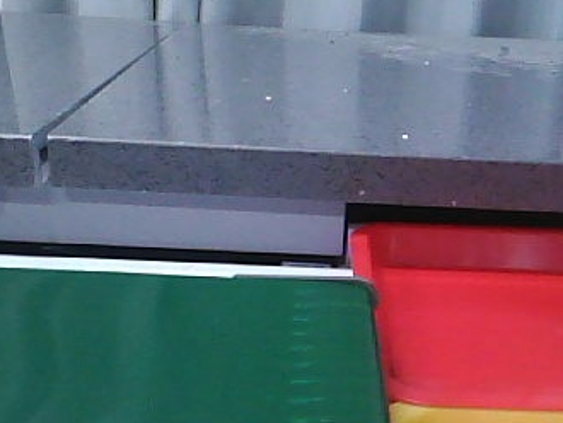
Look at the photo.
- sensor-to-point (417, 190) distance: 611 millimetres
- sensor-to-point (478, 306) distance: 584 millimetres
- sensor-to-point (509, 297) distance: 599 millimetres
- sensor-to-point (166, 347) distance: 388 millimetres
